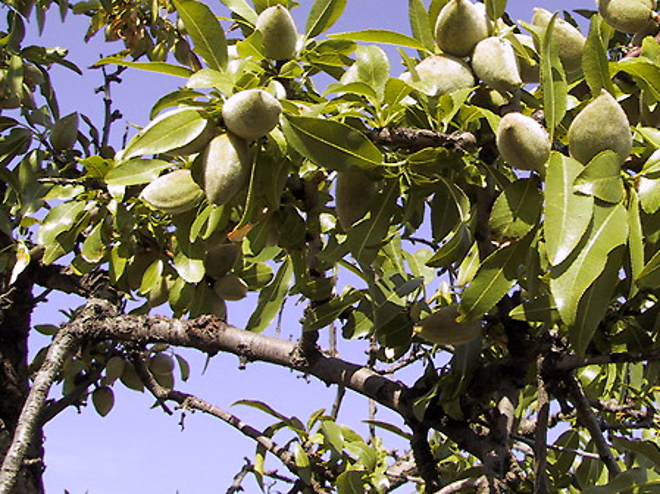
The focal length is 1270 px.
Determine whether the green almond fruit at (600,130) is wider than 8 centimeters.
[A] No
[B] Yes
A
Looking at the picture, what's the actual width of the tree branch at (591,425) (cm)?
0.9 centimeters
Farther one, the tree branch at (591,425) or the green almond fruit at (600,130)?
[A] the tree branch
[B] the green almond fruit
A
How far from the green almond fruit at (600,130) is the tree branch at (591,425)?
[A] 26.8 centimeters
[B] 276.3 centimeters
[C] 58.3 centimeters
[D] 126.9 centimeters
A
